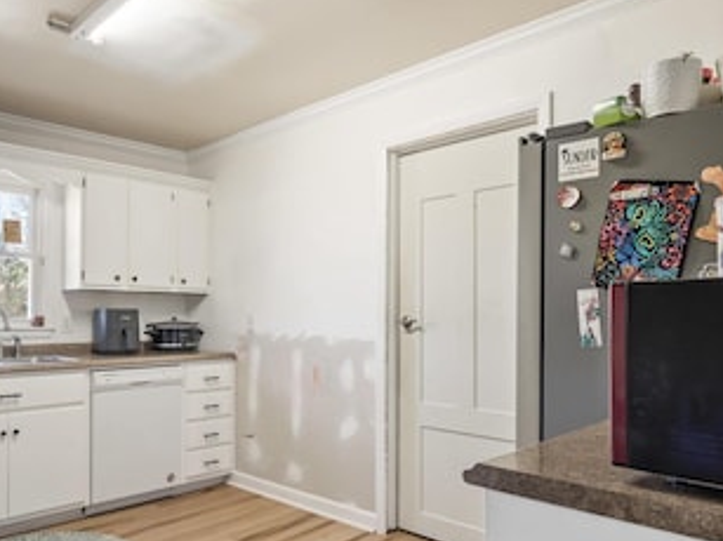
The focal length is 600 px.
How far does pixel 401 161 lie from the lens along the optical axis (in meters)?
3.26

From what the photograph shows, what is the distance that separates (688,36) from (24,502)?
138 inches

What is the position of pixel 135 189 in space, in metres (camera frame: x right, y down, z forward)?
(-1.50, -0.53, 3.75)

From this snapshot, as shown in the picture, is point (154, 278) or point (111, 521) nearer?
point (111, 521)

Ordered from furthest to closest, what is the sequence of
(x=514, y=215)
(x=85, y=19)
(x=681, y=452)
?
(x=514, y=215) → (x=85, y=19) → (x=681, y=452)

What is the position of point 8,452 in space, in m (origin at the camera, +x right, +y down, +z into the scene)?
(-1.77, 0.91, 2.71)

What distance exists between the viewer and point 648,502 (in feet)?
2.57

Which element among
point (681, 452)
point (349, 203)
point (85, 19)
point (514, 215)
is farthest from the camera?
point (349, 203)

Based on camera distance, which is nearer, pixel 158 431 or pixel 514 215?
pixel 514 215

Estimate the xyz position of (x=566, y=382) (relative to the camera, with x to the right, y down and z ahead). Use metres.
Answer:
(0.49, 0.28, 1.57)

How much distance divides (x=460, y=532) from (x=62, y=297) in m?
2.73

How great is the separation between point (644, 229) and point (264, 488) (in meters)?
2.86

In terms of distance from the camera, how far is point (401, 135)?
316 cm

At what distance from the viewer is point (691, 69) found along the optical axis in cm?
158

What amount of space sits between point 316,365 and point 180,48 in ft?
6.02

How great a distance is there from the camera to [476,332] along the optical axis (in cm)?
295

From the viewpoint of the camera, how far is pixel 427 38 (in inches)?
111

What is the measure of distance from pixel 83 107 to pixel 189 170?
1110 millimetres

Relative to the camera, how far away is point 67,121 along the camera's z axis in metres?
3.64

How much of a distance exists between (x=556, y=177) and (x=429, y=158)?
1.55 meters

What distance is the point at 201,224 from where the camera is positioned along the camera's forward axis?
163 inches

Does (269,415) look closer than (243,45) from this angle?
No

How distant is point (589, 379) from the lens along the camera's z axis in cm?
154
